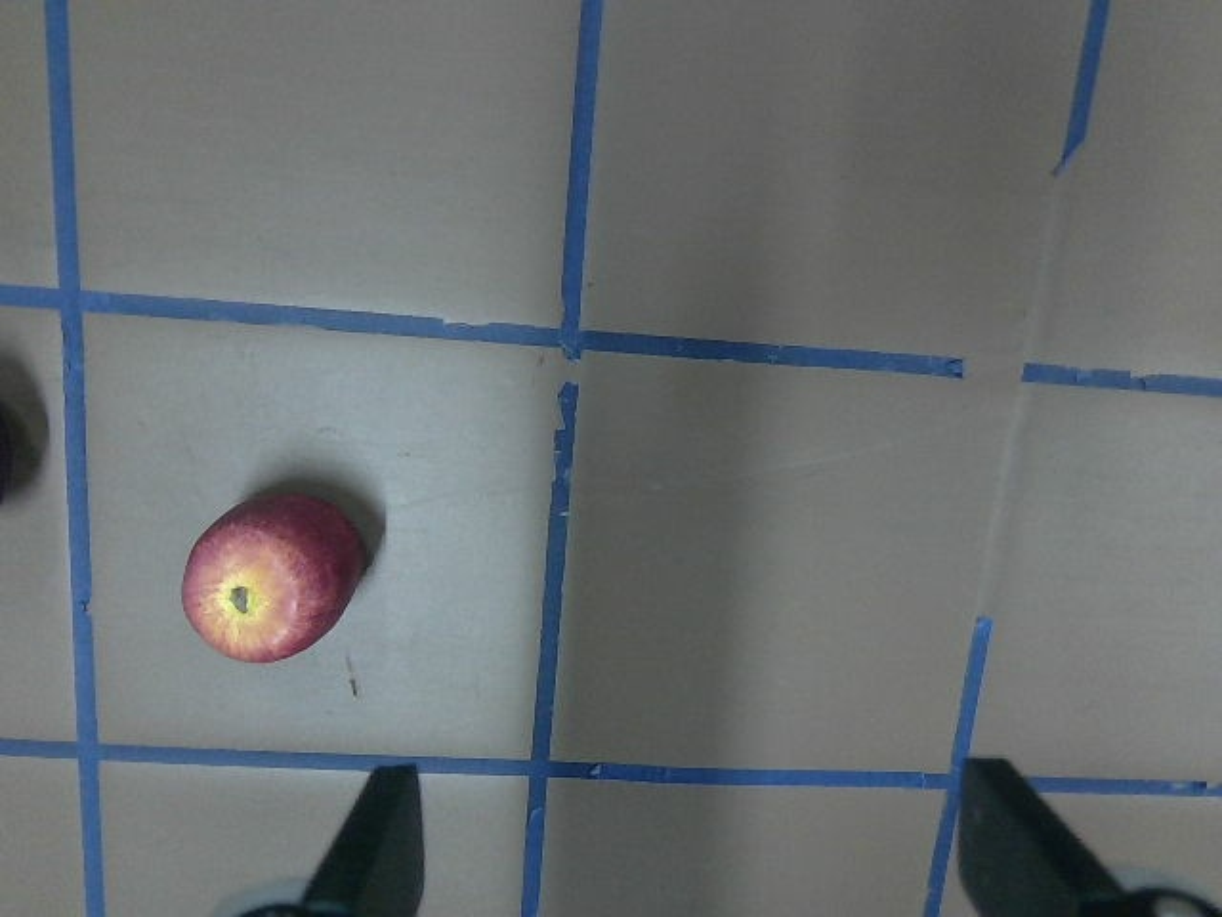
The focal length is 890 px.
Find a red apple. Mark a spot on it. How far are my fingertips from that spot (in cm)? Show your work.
Where the fingertips would meet: at (684, 779), depth ≈ 16.0 cm
Red apple: at (272, 575), depth ≈ 39.4 cm
Forward = object depth - fingertip depth = 39.4 - 16.0 = 23.4 cm
Right of the fingertips ≈ -16.6 cm
Down from the fingertips ≈ -0.7 cm
Distance = sqrt(forward^2 + right^2 + down^2) = sqrt(23.4^2 + (-16.6)^2 + (-0.7)^2) = 28.7 cm
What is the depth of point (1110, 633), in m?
0.500
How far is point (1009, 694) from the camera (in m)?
0.505
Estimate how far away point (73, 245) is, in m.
0.418
